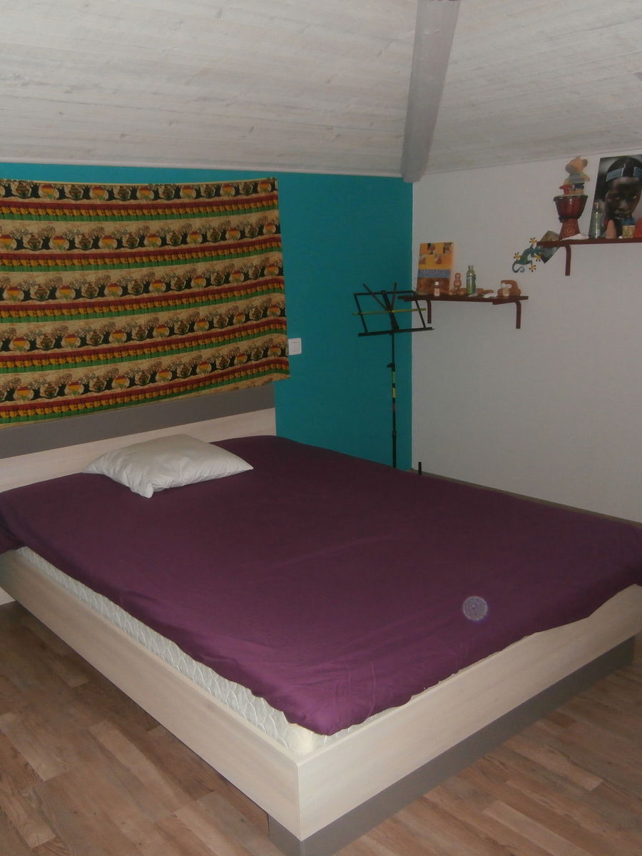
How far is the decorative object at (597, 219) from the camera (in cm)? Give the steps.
Edge pixels: (599, 200), (595, 239)
Physical size ≈ 17.3 cm
Size in pixels = √((599 - 595)² + (239 - 200)²) = 39 px
Focal length ≈ 790 px
Distance = focal length · physical size / size in pixels = 790 · 17.3 / 39 = 350.4 cm
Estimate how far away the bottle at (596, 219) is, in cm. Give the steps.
Edge pixels: (599, 200), (595, 238)
Physical size ≈ 17.3 cm
Size in pixels = √((599 - 595)² + (238 - 200)²) = 38 px
Distance = focal length · physical size / size in pixels = 790 · 17.3 / 38 = 359.7 cm
